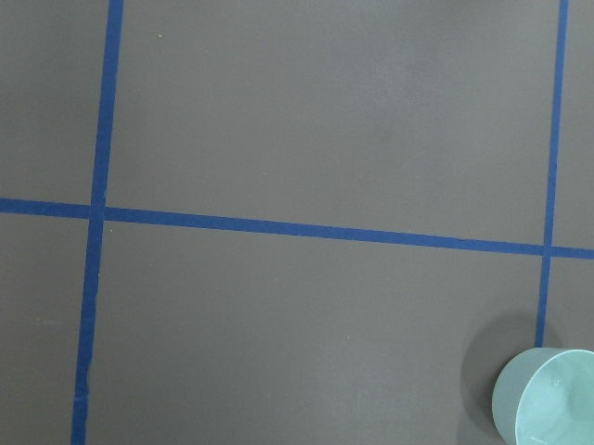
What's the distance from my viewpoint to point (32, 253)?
0.301 m
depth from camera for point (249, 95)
0.337 m
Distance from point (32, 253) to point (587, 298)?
0.492 m
